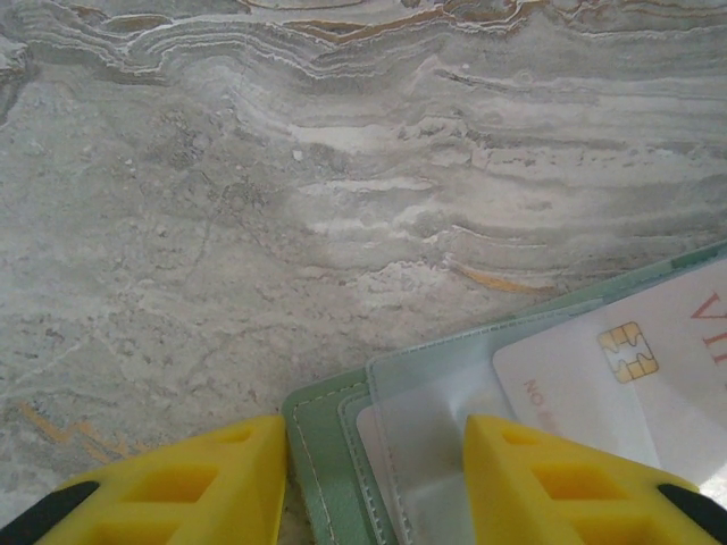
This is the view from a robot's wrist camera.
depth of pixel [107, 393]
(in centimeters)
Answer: 9.6 cm.
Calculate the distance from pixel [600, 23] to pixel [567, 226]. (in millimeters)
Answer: 66 mm.
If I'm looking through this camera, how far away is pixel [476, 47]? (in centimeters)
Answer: 12.4 cm.
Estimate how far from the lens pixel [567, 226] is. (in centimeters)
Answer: 11.4 cm.
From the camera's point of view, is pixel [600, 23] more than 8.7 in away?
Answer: No.
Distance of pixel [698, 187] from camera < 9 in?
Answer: Yes.
